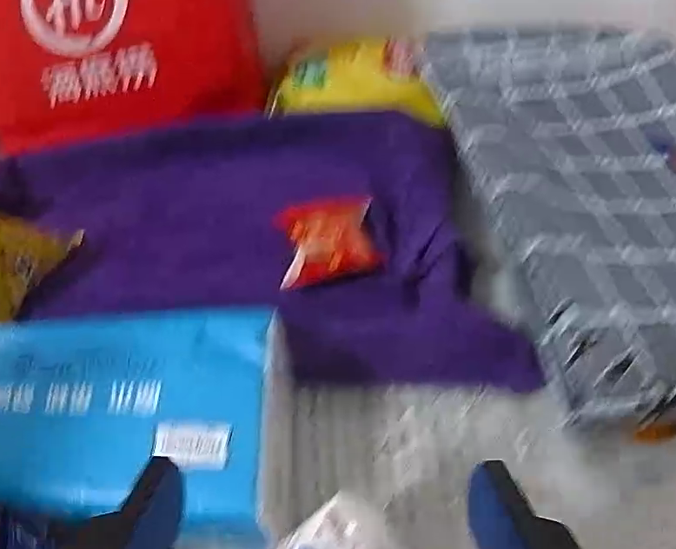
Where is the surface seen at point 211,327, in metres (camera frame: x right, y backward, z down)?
(-0.049, -0.204, 0.020)

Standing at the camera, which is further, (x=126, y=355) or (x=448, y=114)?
(x=448, y=114)

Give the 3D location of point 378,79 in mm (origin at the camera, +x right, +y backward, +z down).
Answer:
(32, -398, -152)

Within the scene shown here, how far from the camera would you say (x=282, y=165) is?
0.378 m

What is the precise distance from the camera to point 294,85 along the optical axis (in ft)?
1.290

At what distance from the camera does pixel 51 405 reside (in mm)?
180

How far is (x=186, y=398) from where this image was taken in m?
0.180

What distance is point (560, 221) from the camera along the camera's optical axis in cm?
25.7

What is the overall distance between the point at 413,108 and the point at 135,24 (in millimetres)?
210

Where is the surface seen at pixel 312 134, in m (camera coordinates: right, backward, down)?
(-0.018, -0.379, -0.102)

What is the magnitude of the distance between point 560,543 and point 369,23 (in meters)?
0.461

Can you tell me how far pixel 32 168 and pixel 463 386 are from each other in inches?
14.72

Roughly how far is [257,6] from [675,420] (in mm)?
440

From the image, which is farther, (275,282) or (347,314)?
(275,282)

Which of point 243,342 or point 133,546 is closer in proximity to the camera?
point 133,546

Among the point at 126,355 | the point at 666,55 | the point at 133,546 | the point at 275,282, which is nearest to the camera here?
the point at 133,546

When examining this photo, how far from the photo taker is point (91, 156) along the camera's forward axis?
38.8 centimetres

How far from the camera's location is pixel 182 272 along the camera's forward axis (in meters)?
0.312

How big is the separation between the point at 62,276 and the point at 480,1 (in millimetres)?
417

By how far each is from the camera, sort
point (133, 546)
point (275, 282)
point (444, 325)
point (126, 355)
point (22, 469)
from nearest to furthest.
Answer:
1. point (133, 546)
2. point (22, 469)
3. point (126, 355)
4. point (444, 325)
5. point (275, 282)

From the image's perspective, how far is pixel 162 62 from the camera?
350mm

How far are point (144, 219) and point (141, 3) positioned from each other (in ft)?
0.507

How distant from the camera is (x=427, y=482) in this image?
21.1 cm
